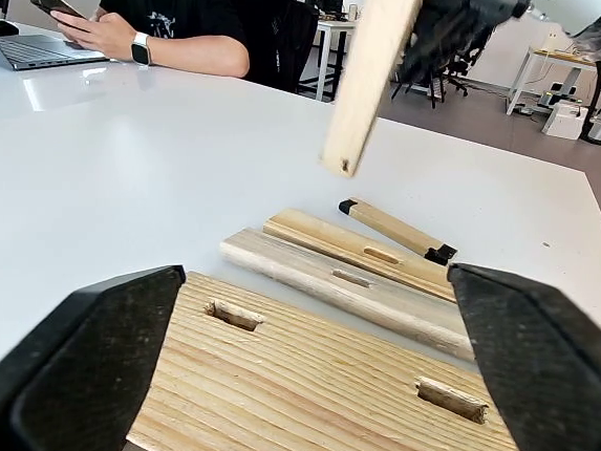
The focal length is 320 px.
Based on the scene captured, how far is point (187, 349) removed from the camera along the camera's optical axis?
0.585ft

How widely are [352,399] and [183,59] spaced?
804 millimetres

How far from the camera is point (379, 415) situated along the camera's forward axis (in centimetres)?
16.0

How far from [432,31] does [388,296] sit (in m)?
0.18

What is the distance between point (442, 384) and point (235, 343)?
125 mm

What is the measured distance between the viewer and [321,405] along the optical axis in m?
0.16

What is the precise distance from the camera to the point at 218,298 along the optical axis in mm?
212

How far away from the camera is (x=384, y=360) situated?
7.40 inches

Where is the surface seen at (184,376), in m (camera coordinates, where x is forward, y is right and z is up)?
(0.165, -0.062, -0.081)

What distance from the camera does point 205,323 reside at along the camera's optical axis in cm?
19.4

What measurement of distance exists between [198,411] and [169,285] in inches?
3.84

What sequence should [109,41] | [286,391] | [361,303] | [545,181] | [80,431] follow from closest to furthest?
[80,431] < [286,391] < [361,303] < [545,181] < [109,41]

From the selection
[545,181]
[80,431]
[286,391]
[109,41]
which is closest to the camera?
[80,431]

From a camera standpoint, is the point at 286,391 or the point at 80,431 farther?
the point at 286,391

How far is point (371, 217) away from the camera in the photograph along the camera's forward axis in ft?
1.13

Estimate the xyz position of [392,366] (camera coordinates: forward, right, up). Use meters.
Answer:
(0.185, 0.056, -0.085)

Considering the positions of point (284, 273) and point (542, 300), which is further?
point (284, 273)

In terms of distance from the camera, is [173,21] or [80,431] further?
[173,21]

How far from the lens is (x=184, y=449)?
13.7 cm

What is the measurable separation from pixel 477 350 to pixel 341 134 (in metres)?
0.15

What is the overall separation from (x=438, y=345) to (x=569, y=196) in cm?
41.8

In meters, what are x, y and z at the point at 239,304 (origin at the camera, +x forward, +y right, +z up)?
(0.209, -0.041, -0.053)

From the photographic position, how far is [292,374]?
173 mm
